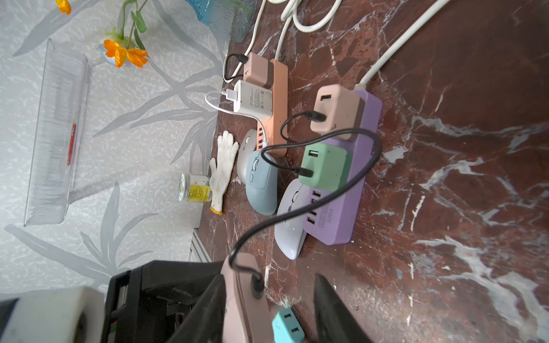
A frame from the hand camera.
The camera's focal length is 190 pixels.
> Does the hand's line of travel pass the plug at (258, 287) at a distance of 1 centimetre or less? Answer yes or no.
No.
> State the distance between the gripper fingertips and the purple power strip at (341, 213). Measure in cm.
13.4 centimetres.
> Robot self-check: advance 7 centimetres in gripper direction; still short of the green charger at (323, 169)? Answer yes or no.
Yes.
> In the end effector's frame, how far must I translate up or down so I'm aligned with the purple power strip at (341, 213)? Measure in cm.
Down: 3.9 centimetres.
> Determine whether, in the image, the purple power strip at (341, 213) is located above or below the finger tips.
Above.
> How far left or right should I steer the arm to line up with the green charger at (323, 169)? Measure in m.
Right: 0.049 metres.
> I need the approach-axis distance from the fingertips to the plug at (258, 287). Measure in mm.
11 millimetres.
